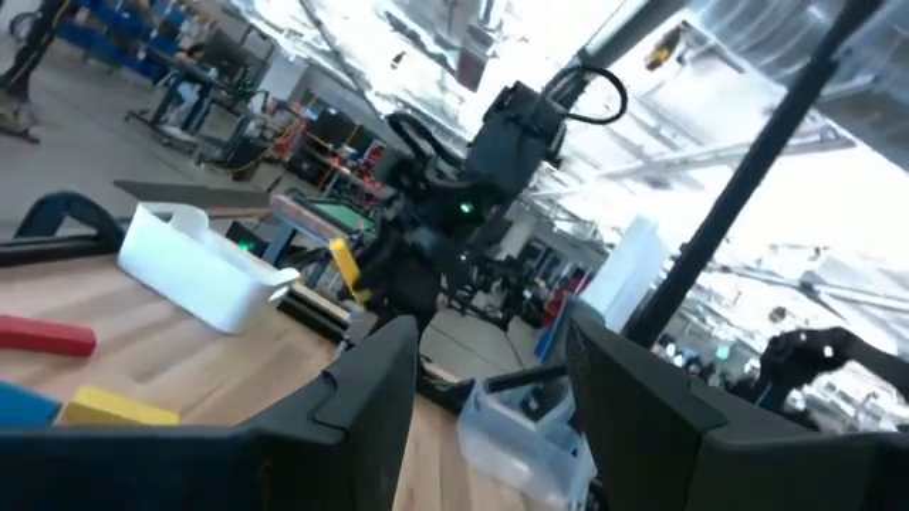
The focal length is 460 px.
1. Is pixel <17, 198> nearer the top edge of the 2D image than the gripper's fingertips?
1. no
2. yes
2.
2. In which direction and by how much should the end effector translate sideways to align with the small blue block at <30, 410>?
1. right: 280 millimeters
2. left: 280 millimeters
2.
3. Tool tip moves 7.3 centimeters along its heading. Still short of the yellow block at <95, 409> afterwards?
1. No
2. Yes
2.
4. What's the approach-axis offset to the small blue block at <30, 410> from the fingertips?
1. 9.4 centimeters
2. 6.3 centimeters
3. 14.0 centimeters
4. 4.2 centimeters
3.
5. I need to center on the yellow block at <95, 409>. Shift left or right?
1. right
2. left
2.
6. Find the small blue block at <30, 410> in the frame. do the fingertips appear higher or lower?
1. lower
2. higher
2.
